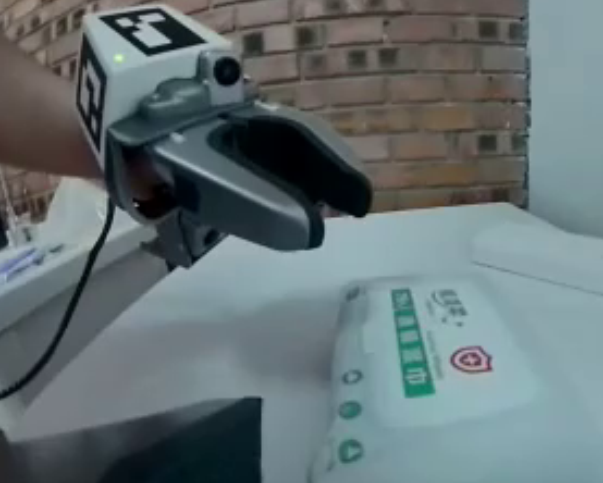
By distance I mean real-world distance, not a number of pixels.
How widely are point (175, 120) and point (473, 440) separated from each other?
0.665ft

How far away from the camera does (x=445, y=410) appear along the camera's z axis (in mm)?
91

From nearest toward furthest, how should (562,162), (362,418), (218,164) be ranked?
1. (362,418)
2. (218,164)
3. (562,162)

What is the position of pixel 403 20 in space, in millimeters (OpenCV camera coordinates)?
(166, -444, 567)

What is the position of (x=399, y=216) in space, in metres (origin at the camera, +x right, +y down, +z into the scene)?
(0.180, -0.049, 0.606)

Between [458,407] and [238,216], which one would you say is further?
[238,216]

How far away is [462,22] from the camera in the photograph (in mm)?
533

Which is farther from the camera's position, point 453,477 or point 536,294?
point 536,294

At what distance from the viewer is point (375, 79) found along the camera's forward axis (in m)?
0.62

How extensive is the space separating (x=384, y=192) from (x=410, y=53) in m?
0.29

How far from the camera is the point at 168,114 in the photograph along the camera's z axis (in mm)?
187

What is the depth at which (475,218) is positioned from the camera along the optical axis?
0.52 metres

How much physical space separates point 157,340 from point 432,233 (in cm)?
38.2

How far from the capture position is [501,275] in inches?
11.72

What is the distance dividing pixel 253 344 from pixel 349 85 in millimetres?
542

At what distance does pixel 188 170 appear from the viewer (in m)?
0.16

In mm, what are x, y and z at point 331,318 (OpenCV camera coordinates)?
(26, 72, 309)

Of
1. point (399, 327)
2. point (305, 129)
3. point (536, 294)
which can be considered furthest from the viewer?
point (536, 294)

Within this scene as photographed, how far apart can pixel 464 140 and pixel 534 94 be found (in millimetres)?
177

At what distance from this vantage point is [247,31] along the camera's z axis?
0.66m

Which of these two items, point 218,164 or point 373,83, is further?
point 373,83

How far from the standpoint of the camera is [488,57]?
0.54m

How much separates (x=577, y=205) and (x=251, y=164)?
50.3 cm
